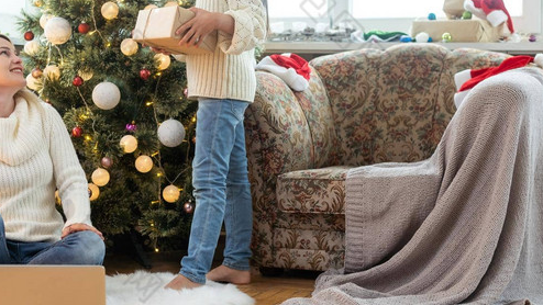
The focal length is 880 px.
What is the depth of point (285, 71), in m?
3.059
